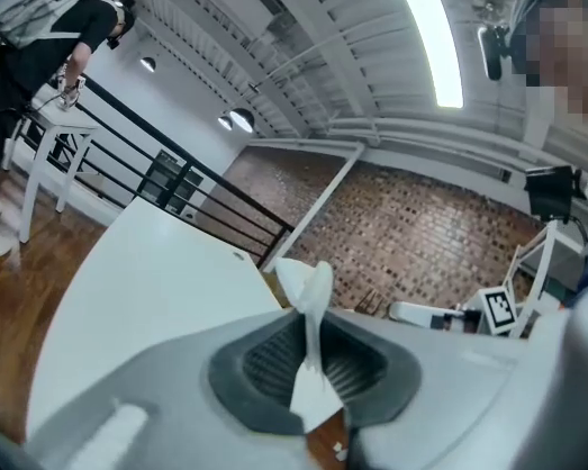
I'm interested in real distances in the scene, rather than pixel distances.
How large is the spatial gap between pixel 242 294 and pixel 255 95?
427.8cm

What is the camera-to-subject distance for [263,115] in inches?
150.24

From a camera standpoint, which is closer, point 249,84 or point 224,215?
point 249,84

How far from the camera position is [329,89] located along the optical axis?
1877 mm

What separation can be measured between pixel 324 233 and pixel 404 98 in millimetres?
1839

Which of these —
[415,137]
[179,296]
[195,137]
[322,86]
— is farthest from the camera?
[195,137]

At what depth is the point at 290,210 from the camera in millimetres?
2555

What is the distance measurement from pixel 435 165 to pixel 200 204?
6101 millimetres

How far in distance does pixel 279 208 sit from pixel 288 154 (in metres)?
1.408

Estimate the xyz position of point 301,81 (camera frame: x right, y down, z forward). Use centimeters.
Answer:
(9.8, -233.7, 200.6)

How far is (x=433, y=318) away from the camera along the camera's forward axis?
0.173 m

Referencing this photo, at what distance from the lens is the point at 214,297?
1.415 feet

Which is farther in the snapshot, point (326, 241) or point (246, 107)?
point (246, 107)

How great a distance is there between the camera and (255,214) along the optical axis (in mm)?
3094

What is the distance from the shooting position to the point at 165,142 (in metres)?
1.102

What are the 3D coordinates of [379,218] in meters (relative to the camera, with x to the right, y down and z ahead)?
(0.892, -0.164, 1.641)

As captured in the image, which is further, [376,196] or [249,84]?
[249,84]

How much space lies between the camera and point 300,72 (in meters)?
1.665

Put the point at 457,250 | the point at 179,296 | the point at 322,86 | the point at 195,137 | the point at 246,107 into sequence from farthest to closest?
the point at 195,137 > the point at 246,107 > the point at 322,86 > the point at 457,250 > the point at 179,296

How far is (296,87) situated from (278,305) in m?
3.005

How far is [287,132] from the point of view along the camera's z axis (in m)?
3.986

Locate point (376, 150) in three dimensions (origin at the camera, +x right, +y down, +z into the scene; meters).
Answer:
(1.115, -1.152, 1.993)

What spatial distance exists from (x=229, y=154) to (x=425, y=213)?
5.573 meters
